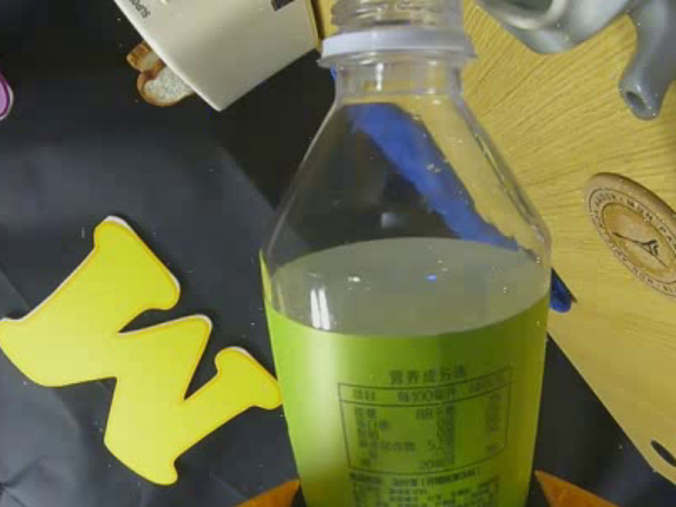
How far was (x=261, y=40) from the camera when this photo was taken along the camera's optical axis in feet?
1.50

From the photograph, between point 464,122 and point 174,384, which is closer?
point 464,122

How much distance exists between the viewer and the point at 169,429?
667mm

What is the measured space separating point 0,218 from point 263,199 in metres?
0.39

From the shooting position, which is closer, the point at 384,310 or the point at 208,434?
the point at 384,310

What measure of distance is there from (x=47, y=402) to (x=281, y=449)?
35.7 cm

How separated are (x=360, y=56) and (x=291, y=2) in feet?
1.26

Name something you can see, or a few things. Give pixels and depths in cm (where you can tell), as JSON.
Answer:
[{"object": "round coaster", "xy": [646, 236], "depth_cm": 28.1}, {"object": "clear water bottle", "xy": [407, 389]}]

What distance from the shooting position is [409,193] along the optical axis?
95 millimetres

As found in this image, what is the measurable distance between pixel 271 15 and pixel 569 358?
0.57 m

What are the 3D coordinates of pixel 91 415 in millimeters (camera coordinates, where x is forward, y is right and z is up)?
(674, -359, -255)

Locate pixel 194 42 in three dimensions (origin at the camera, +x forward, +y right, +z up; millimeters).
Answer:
(404, -124, 198)

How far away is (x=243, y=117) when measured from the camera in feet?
2.07

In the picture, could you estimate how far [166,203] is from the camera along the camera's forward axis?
25.07 inches

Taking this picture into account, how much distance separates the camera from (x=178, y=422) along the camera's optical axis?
666 mm

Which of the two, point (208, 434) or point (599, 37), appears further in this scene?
point (208, 434)

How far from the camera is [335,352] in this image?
0.09 meters

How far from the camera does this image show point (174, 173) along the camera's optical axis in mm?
634
